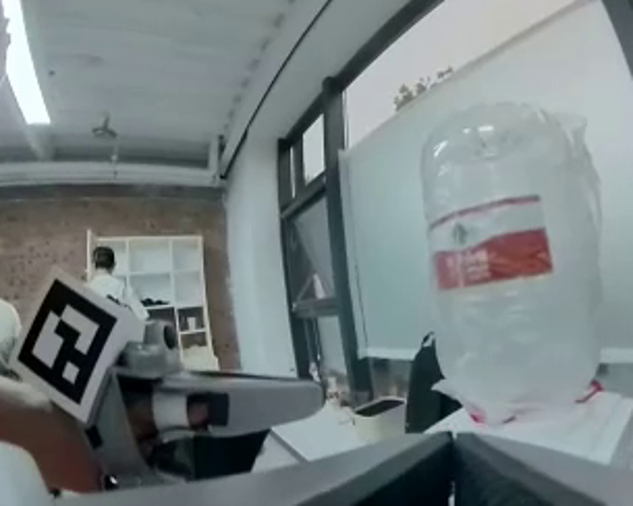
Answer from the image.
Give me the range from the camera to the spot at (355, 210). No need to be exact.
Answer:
1.9 metres
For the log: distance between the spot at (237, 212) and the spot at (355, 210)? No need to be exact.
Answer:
1.7 metres
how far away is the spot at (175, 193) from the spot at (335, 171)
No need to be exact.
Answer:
2.3 metres
